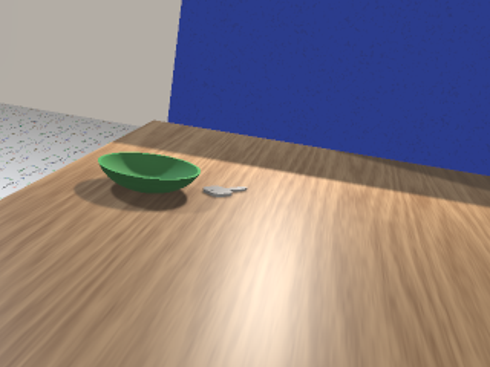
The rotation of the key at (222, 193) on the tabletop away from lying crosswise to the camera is 43°.
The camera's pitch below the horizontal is 15°.
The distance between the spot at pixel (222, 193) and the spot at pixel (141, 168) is 0.101m.
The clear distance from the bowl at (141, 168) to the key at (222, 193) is 0.016m.
